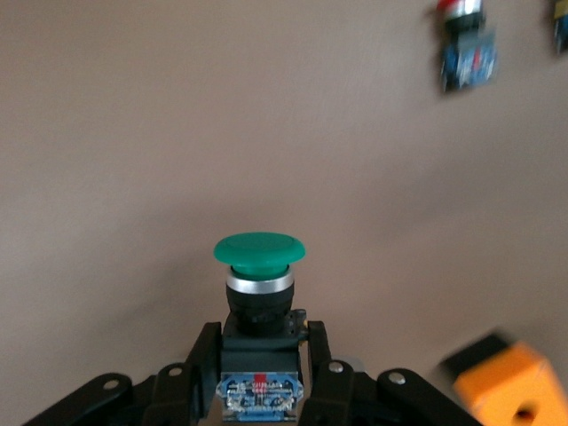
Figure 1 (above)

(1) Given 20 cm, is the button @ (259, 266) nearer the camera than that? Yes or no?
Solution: yes
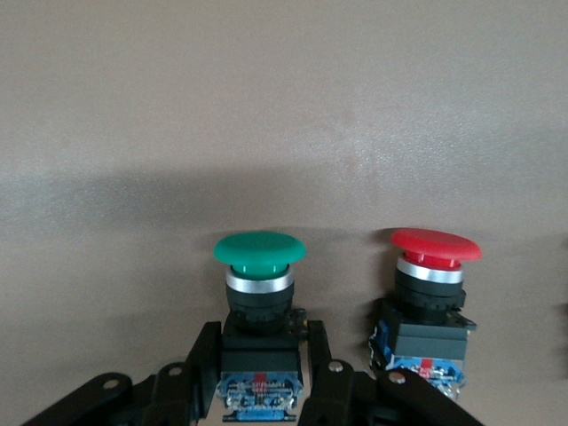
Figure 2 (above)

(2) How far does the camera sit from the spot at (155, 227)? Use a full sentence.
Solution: The photo places the spot at (155, 227) at a depth of 17.0 cm.
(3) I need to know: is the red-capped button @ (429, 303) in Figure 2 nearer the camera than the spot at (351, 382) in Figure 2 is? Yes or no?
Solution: no
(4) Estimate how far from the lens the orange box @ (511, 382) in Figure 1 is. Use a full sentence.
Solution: The camera sees the orange box @ (511, 382) in Figure 1 at a depth of 30.6 cm.
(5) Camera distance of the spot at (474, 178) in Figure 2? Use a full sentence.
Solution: The spot at (474, 178) in Figure 2 appears at a camera distance of 16.8 cm.
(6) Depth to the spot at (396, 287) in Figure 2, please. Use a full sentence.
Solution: The distance between the lens and the spot at (396, 287) in Figure 2 is 15.9 cm.
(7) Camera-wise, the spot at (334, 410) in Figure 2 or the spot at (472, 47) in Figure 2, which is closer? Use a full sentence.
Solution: Of the spot at (334, 410) in Figure 2 and the spot at (472, 47) in Figure 2, the shallower in depth is the spot at (334, 410) in Figure 2.
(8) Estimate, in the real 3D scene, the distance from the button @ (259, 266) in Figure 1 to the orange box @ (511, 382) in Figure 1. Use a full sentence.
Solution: The segment joining the button @ (259, 266) in Figure 1 and the orange box @ (511, 382) in Figure 1 has a length of 30.1 cm.
